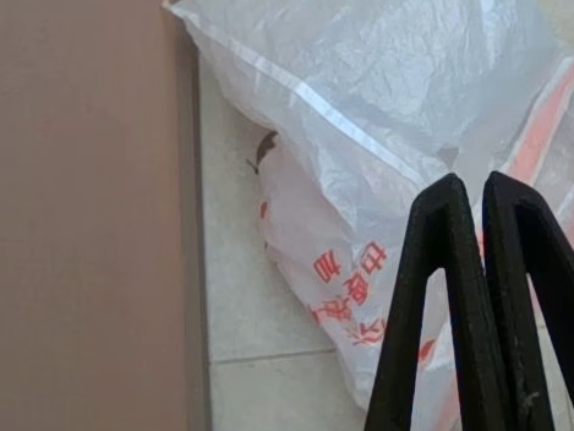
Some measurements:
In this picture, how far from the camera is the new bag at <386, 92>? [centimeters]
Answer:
About 56.8 centimeters.
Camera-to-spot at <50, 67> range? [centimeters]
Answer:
48.2 centimeters from the camera.
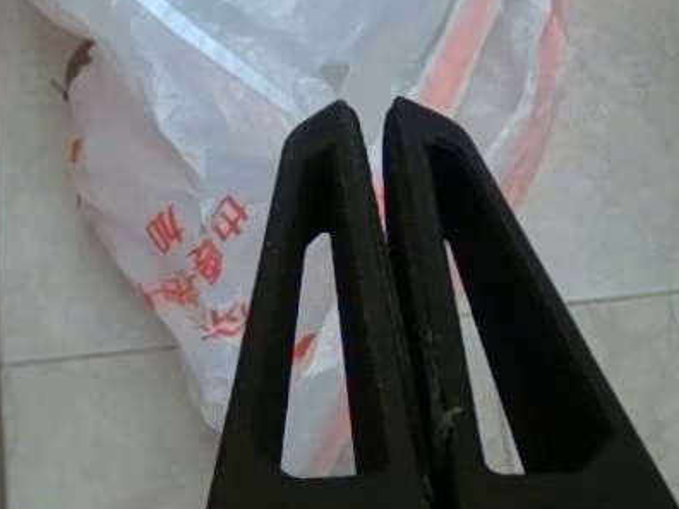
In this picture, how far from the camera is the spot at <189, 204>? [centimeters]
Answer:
About 53.5 centimeters.
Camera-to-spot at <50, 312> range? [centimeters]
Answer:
65.8 centimeters from the camera.
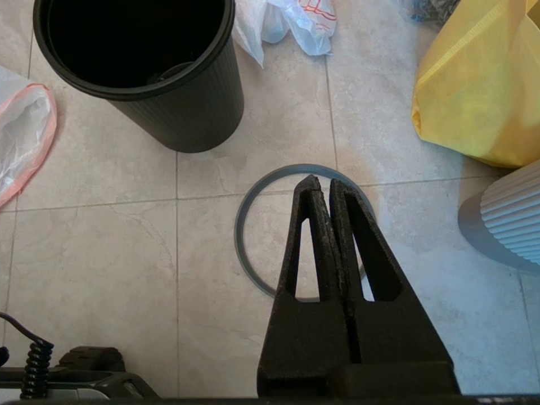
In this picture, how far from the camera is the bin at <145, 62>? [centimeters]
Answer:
About 69.1 centimeters.
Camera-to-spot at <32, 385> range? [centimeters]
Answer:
38.4 centimeters from the camera.
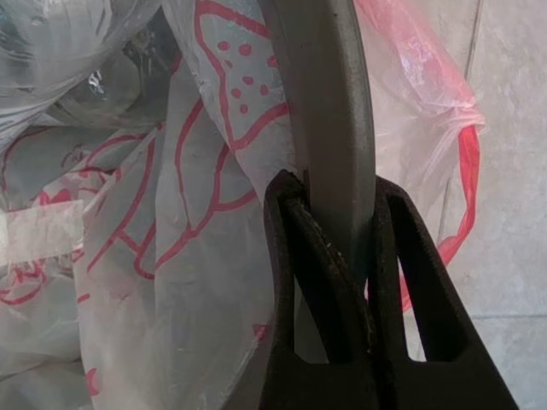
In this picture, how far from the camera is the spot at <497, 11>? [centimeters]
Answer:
About 37.8 centimeters.
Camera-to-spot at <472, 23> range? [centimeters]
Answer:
37.8 centimeters from the camera.
